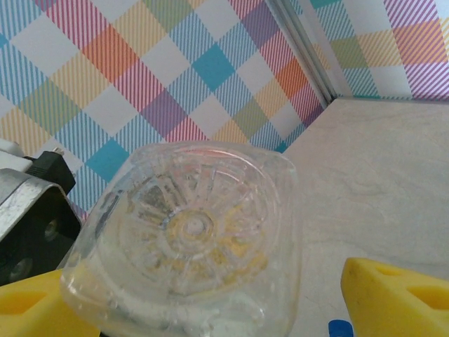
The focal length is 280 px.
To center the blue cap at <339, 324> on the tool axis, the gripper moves 155 mm to the right and 275 mm down.
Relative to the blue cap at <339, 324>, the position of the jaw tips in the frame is higher.
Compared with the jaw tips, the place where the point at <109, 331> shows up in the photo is lower.
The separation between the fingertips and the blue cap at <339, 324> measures 358 mm.
